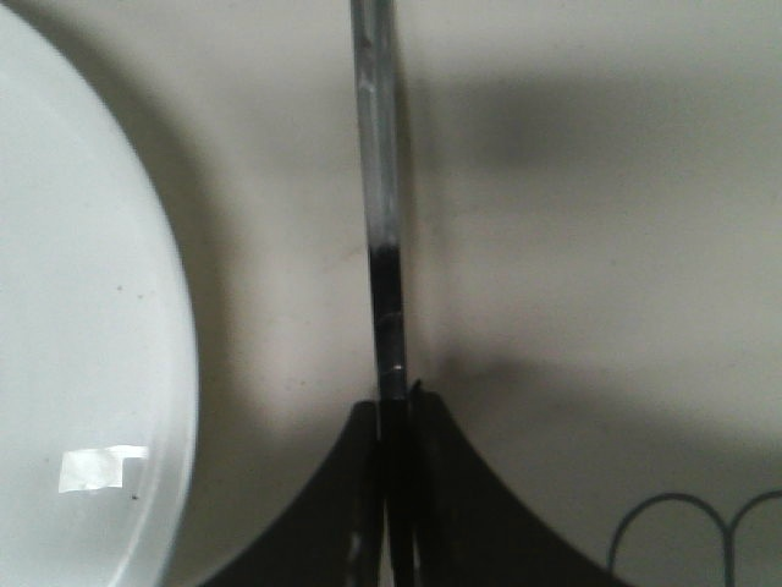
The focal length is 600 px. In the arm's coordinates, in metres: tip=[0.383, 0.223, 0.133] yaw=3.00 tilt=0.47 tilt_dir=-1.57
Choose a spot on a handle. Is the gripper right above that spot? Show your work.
Handle: at (375, 184)
Where the gripper would land: (406, 435)
Error right in the picture ≈ -0.005 m
Error up in the picture ≈ 0.054 m
Picture right, in the arm's axes = (cos(yaw), sin(yaw)) = (cos(3.00), sin(3.00)) = (-0.990, 0.141)
Picture up, in the arm's axes = (-sin(yaw), cos(yaw)) = (-0.141, -0.990)
Move = error right · picture right + error up · picture up = -0.005 · (-0.990, 0.141) + 0.054 · (-0.141, -0.990) = (-0.003, -0.054) m
Goal = tip + move = (0.383, 0.223) + (-0.003, -0.054) = (0.380, 0.169) m
Distance to move = √((-0.003)² + (-0.054)²) = 0.054 m
Lined up (within 0.02 m)? 0.054 ≥ 0.02, so no
